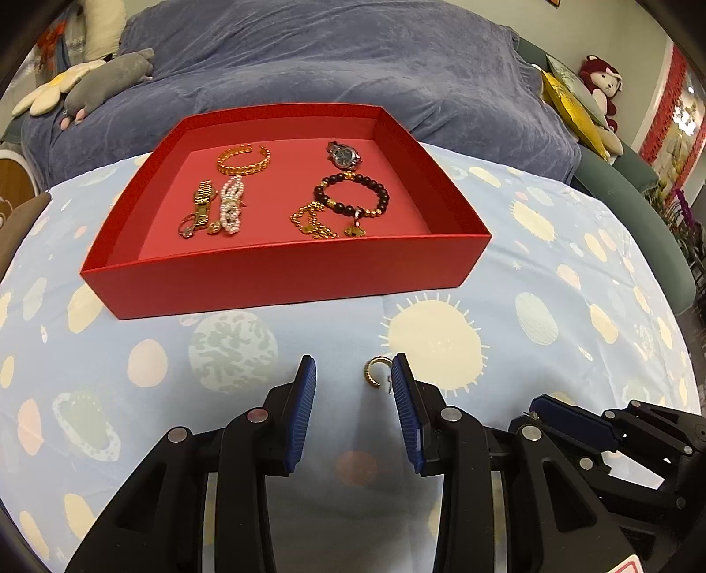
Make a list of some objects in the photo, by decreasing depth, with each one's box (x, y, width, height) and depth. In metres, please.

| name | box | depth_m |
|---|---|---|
| gold bangle | [217, 144, 54, 32] | 0.232 |
| black bead bracelet | [314, 171, 75, 47] | 0.213 |
| gold chain | [290, 201, 48, 38] | 0.195 |
| gold ring | [178, 213, 18, 26] | 0.176 |
| red box | [81, 104, 410, 215] | 0.133 |

